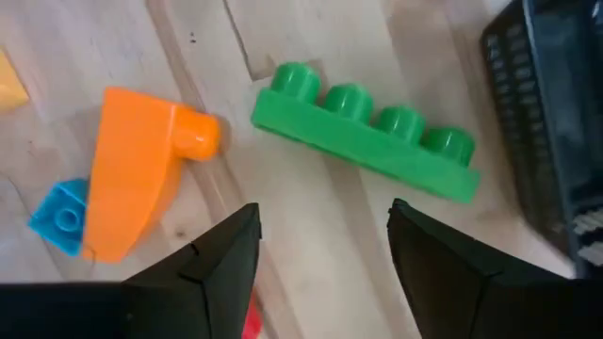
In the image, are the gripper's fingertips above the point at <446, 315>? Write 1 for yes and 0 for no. 1
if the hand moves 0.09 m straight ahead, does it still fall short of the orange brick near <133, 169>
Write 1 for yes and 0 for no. 0
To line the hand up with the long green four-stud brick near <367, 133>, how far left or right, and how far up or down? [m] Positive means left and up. [-0.025, +0.016]
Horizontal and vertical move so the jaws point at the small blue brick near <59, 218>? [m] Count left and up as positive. [+0.148, -0.034]
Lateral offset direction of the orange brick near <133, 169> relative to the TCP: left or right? left
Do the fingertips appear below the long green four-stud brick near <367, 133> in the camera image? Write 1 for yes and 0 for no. 1
